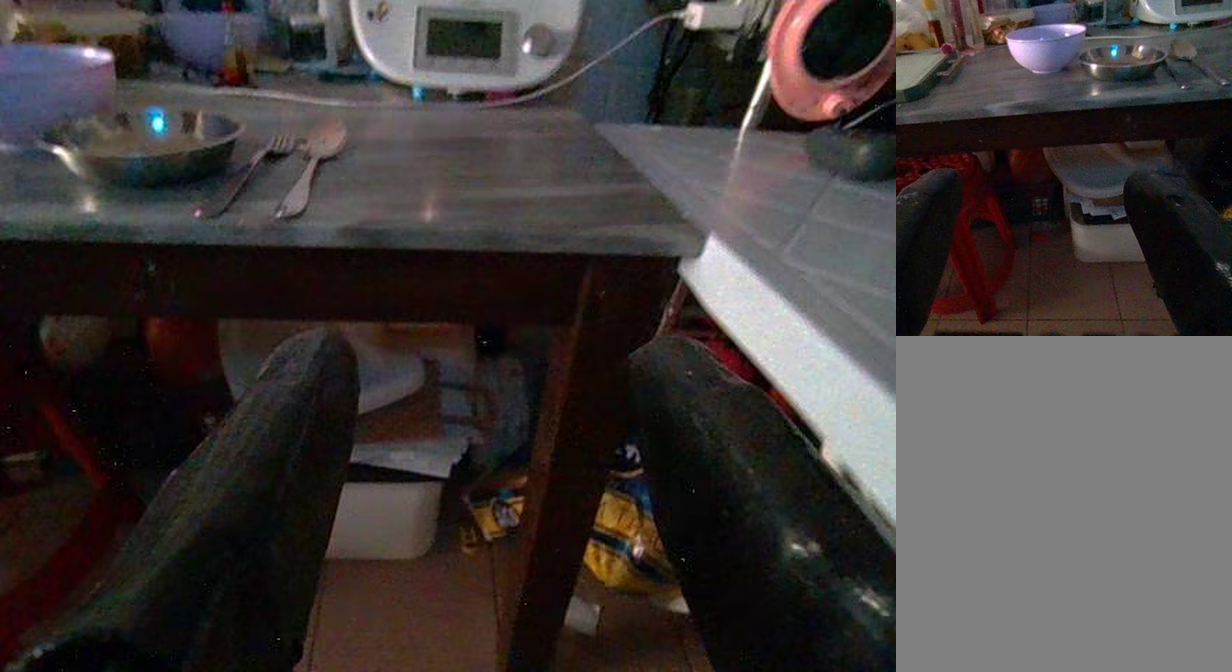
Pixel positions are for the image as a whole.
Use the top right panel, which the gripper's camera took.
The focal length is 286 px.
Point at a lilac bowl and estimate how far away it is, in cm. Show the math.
Position in the image: (1045, 47)
Edge pixels: (1009, 52), (1083, 45)
Apparent size = sqrt((1083 - 1009)^2 + (52 - 45)^2) = 74 px
Physical size ≈ 12.4 cm
Distance = focal length * physical size / apparent size = 286 * 12.4 / 74 = 47.9 cm
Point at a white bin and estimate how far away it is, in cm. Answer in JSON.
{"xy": [1100, 210], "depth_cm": 89.1}
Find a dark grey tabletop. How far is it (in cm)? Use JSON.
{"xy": [1009, 91], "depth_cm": 42.7}
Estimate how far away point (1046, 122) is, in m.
0.410
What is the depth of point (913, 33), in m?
0.692
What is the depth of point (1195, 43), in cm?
54.3
